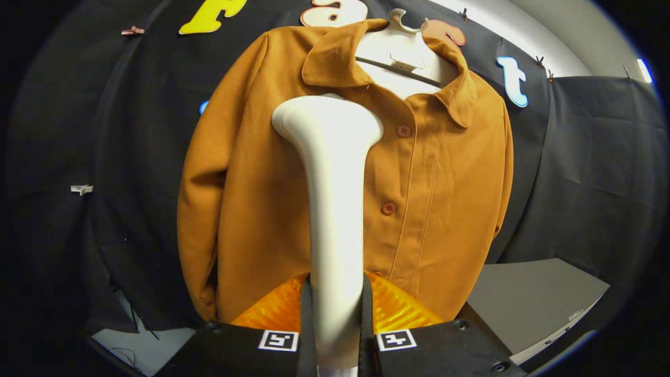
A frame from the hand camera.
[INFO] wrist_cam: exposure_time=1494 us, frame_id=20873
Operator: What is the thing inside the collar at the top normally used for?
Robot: Hanging up clothes
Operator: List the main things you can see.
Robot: Jacket, hanger, white handheld tool, gripper, colourful letters, dark cloth backdrop
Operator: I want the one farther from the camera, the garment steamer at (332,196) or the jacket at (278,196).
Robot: the jacket
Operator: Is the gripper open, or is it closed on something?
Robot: It is closed around the handle of a white object.
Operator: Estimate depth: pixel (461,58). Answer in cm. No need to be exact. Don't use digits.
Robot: twenty-three centimetres
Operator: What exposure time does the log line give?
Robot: The log line gives an exposure time of 1494 us.
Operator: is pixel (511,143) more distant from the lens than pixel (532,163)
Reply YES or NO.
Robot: NO
